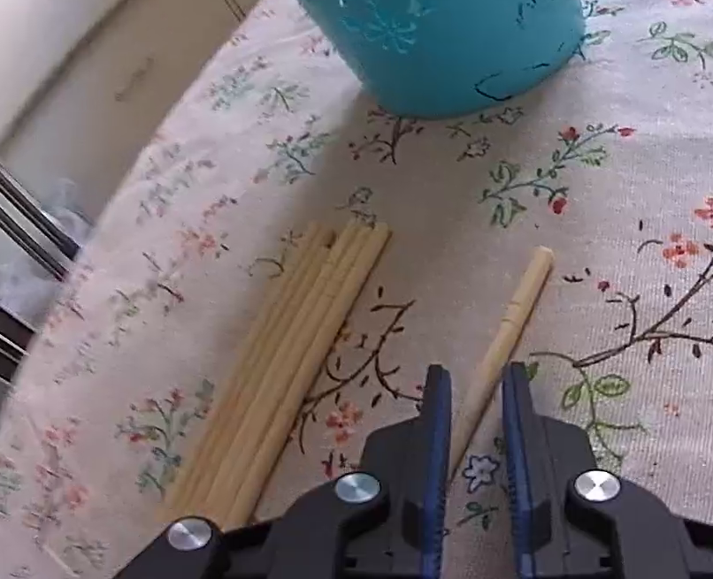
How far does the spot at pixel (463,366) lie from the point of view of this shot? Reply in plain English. Seen from the camera, the spot at pixel (463,366) lies at a depth of 137 millimeters.
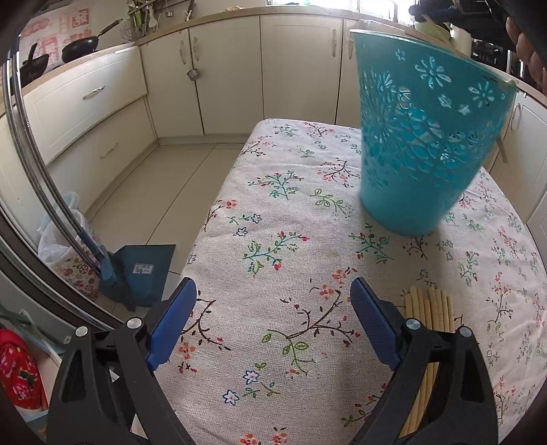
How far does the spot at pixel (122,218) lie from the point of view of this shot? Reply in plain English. Seen from the camera, the spot at pixel (122,218) lies at a depth of 792 millimeters.
